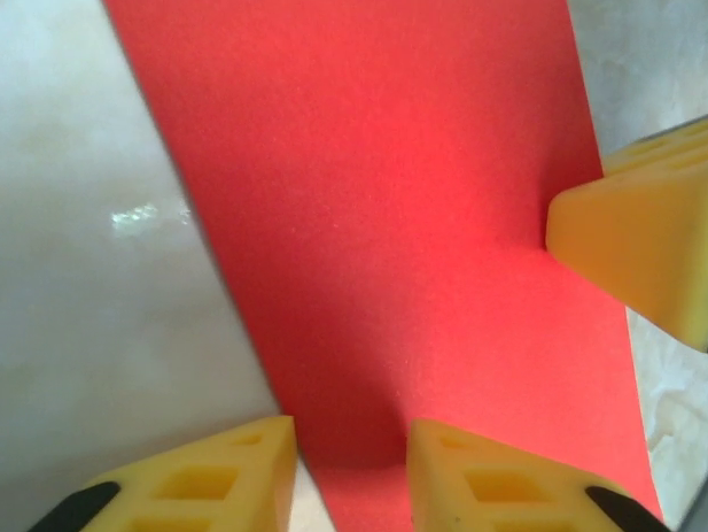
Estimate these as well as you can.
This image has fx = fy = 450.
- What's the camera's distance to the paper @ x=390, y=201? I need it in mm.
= 96
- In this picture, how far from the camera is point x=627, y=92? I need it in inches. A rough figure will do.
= 7
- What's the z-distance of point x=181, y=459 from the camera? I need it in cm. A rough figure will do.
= 7
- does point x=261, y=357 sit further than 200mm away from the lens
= no
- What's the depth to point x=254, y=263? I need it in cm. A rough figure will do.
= 9
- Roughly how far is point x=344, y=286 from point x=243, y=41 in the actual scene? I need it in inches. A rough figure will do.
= 2
